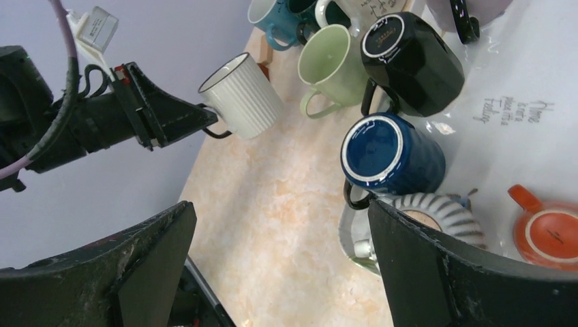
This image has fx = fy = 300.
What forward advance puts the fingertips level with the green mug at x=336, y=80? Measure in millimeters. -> 252 millimeters in the pointing direction.
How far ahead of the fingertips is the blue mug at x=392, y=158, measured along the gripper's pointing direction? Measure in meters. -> Looks like 0.107 meters.
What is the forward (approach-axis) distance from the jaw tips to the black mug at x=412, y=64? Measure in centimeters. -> 18.2 centimeters ahead.
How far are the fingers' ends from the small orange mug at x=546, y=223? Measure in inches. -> 8.3 inches.
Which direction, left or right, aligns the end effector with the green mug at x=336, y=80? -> The green mug at x=336, y=80? right.
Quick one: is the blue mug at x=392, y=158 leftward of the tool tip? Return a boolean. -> false
